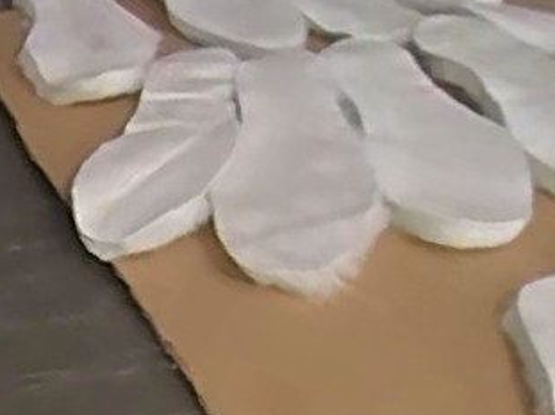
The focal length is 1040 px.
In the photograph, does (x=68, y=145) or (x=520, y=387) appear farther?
(x=68, y=145)

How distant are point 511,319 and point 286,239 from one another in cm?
12.3

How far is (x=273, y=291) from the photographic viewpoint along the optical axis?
1.828 feet

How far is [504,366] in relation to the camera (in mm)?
513

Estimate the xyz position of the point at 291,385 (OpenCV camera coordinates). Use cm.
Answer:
(0.7, 8.6, 49.8)

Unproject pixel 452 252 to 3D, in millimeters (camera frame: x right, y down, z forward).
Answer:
(98, 25, 595)

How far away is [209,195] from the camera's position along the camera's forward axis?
0.61 metres

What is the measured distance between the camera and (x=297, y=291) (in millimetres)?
553

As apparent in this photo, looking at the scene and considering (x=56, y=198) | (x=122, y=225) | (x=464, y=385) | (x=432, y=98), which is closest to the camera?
(x=464, y=385)

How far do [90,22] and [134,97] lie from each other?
130 millimetres

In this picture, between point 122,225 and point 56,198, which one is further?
point 56,198

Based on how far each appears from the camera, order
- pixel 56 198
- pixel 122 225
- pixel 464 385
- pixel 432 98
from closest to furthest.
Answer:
pixel 464 385
pixel 122 225
pixel 56 198
pixel 432 98

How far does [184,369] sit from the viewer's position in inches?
20.07

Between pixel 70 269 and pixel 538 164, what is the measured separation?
292 millimetres

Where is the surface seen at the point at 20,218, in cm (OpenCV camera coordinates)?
(-16.0, 0.7, 63.2)

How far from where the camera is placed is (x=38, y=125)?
0.72 metres

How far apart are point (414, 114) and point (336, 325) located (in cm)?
23.1

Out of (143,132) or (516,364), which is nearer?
(516,364)

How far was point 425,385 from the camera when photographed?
1.620 ft

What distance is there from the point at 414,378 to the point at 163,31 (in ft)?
1.45

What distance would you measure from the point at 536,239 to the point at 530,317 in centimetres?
9.0

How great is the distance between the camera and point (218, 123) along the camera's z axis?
70.1 centimetres

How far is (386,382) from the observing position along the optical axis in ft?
1.62
